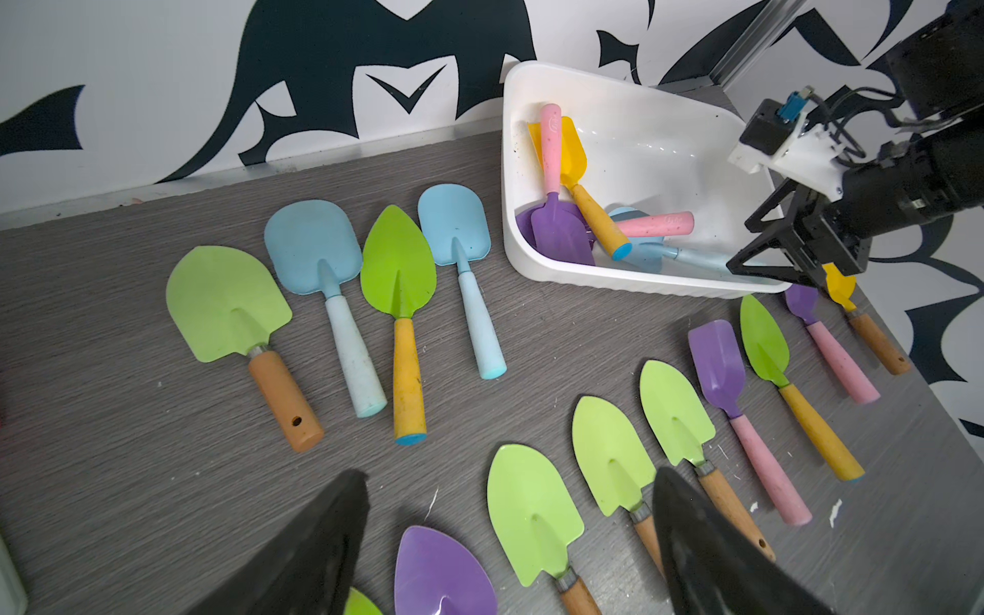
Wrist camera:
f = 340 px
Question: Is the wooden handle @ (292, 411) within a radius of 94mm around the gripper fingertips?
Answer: no

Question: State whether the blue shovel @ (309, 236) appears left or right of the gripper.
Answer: left

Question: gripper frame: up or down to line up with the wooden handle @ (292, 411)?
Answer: down

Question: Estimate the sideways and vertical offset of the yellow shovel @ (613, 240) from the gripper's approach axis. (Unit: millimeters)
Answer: right 120, down 29

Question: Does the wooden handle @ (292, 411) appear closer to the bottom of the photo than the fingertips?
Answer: no

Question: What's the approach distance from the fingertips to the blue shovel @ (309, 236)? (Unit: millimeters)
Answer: 248

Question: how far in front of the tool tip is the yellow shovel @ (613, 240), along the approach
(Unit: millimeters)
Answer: 293

